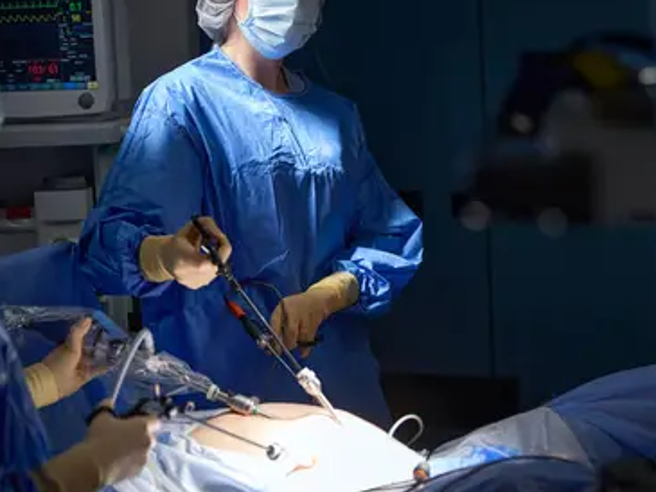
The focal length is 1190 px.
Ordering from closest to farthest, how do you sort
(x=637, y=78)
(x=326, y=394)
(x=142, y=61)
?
(x=637, y=78), (x=326, y=394), (x=142, y=61)

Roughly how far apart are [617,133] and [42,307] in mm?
1630

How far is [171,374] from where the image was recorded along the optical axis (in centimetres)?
237

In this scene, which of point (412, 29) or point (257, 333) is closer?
point (257, 333)

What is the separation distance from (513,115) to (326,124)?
2.01 m

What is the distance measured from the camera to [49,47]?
335 centimetres

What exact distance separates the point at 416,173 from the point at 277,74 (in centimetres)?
93

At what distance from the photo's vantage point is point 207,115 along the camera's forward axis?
289 centimetres

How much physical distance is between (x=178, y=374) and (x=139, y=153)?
64 cm

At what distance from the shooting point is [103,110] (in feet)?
11.0

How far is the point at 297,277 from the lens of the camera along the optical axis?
115 inches

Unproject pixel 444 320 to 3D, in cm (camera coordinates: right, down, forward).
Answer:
(39, 25, 394)

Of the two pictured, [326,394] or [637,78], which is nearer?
[637,78]

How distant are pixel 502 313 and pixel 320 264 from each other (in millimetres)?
1034

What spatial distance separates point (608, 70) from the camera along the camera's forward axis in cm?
102

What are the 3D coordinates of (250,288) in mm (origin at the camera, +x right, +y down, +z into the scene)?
(-185, 101, 2860)

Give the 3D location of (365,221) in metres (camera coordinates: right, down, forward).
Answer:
(0.10, -0.06, 3.14)

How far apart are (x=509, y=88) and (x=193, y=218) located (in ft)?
5.46

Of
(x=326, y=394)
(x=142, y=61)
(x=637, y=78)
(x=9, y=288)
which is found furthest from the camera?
(x=142, y=61)

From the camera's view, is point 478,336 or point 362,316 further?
point 478,336

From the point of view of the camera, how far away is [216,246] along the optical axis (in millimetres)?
2503

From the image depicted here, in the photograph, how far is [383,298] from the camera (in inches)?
117

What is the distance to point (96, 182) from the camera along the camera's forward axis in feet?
11.3
